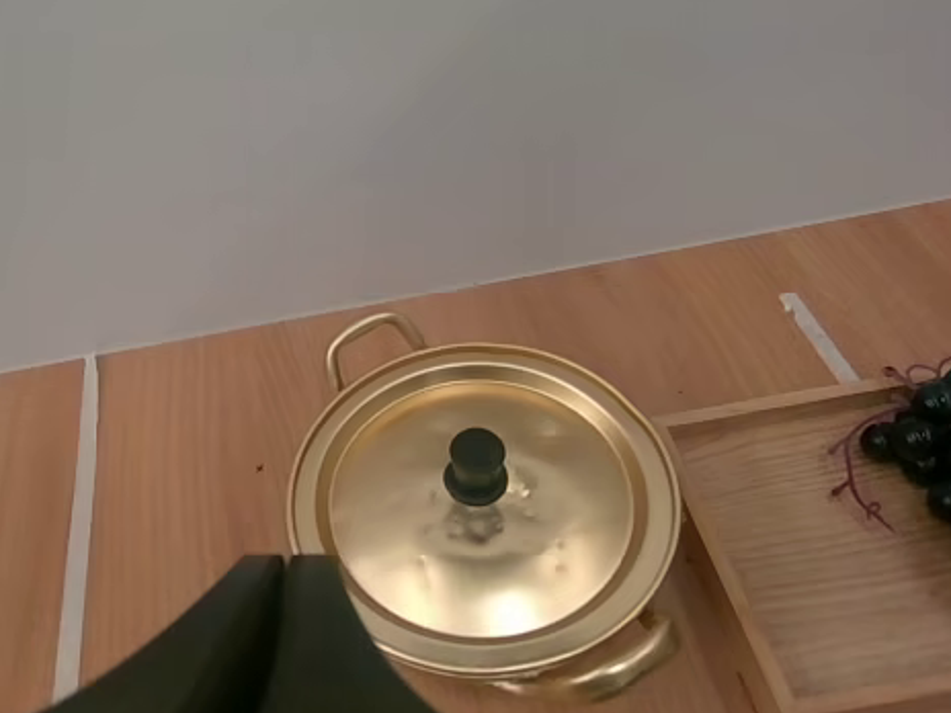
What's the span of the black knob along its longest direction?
Roughly 3.4 cm at its longest.
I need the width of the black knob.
I'd put it at 2.3 cm.
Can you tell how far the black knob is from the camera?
The black knob sits about 32.9 cm away.
